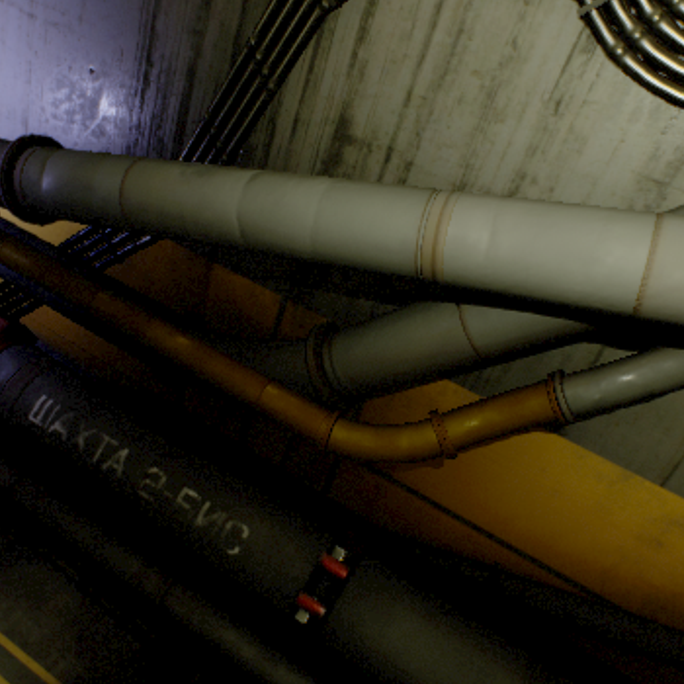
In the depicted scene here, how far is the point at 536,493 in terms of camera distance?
4.70m

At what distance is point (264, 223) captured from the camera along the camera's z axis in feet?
11.6

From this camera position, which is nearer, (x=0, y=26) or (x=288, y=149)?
(x=288, y=149)

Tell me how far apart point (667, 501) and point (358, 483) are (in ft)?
7.47

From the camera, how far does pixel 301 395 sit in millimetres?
4166

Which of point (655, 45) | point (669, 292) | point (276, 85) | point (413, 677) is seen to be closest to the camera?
point (669, 292)

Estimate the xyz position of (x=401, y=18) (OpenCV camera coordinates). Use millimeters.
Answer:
(366, -2066, 4100)

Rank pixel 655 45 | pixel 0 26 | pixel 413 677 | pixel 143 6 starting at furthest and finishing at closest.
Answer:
pixel 0 26 → pixel 143 6 → pixel 413 677 → pixel 655 45

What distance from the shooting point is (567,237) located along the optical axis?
2966 millimetres

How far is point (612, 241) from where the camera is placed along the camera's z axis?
9.52ft

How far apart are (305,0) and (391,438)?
295 centimetres

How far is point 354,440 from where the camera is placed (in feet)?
13.0

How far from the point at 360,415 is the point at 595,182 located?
2.40 meters

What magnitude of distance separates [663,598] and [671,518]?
25.8 inches

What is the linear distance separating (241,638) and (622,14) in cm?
441

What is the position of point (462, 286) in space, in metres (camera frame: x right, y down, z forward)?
(0.61, -0.28, 3.30)

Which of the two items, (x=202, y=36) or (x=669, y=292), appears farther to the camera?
(x=202, y=36)

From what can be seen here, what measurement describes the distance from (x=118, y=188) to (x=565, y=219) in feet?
8.72

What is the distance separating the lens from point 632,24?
356cm

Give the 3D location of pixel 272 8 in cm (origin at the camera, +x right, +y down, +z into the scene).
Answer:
(-49, -228, 433)

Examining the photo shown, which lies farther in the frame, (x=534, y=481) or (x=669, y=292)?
(x=534, y=481)

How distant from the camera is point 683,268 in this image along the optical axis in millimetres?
2794

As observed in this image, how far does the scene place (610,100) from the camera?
3.78 meters
